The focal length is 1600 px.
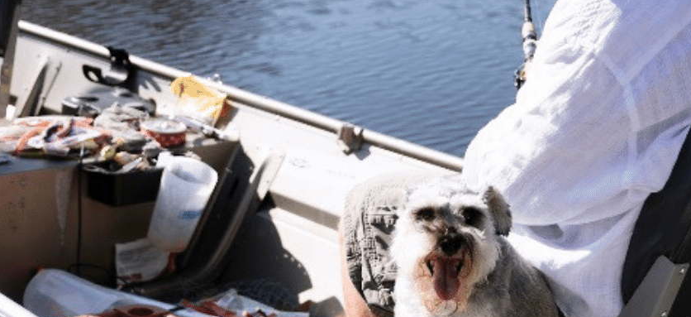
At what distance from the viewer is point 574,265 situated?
8.78 feet

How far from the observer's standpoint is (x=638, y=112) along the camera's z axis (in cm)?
253

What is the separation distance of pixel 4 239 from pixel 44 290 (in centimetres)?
19

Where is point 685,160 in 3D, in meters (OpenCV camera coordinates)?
(0.55, 0.00, 2.55)

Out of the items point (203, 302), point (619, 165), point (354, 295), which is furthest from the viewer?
point (203, 302)

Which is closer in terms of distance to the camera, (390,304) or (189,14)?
(390,304)

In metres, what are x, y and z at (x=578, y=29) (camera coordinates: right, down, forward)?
(0.37, -0.20, 2.50)

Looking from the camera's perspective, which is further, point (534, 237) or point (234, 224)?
point (234, 224)

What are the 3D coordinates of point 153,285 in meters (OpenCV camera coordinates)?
(-0.55, 0.36, 4.69)

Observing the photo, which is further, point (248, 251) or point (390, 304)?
point (248, 251)

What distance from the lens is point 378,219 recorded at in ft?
9.45

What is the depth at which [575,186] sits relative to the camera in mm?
2589

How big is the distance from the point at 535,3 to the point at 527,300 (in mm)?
7182

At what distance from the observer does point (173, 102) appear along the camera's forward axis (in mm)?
5301

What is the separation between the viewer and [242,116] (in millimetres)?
5040

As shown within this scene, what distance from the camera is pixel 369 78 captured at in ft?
28.2

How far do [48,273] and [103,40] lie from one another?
5.24 m

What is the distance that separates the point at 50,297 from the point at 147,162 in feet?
1.56

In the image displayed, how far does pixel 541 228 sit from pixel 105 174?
6.66ft

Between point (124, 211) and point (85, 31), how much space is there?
5322 mm

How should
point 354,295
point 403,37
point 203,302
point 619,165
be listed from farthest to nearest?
point 403,37
point 203,302
point 354,295
point 619,165

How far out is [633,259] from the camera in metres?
2.61

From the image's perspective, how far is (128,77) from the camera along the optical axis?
5.55 metres
